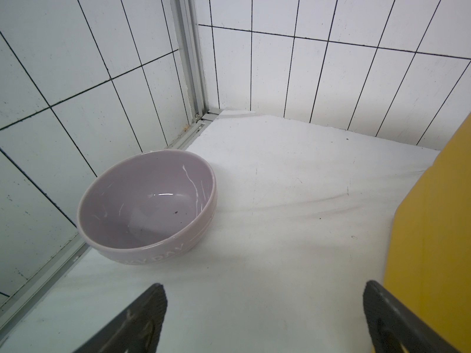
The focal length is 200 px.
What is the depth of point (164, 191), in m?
0.229
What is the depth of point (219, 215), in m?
0.231
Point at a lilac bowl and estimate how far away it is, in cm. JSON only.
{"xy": [146, 210], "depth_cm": 21.8}
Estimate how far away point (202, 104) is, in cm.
44.6
